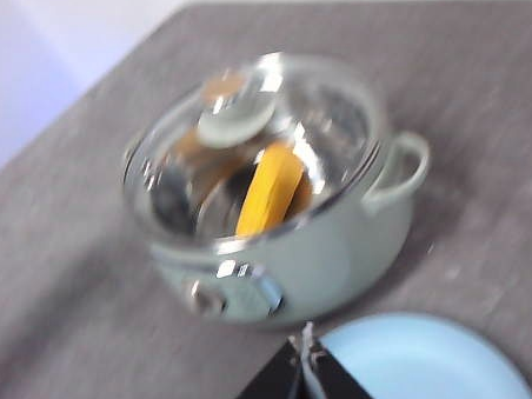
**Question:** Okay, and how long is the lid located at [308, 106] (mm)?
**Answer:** 223 millimeters

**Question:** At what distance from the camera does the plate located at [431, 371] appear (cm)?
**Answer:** 41.9 centimeters

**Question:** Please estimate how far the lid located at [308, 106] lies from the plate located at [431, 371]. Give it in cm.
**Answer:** 27.4 centimeters

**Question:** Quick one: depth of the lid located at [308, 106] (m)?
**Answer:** 0.520 meters

